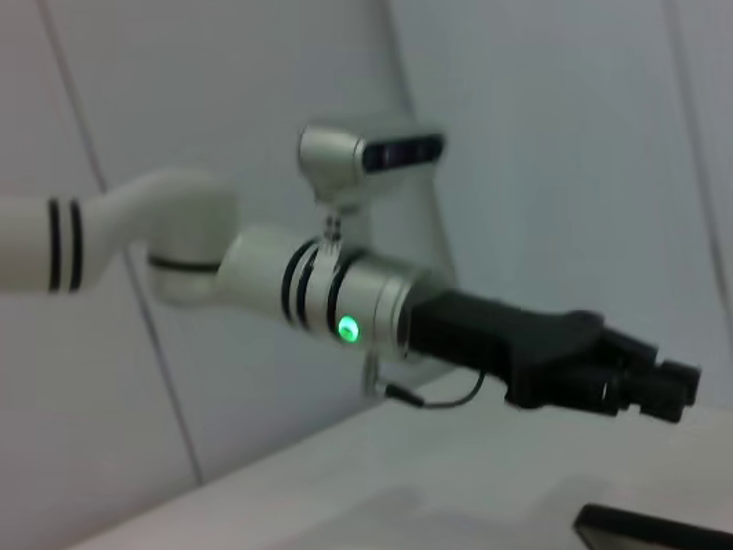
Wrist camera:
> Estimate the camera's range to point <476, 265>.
92.5 centimetres
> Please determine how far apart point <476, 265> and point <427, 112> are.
17.7 centimetres
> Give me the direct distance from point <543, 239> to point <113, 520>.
52.4 centimetres
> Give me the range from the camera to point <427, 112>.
92.4 centimetres
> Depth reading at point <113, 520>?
87.2 centimetres
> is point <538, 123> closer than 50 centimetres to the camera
No
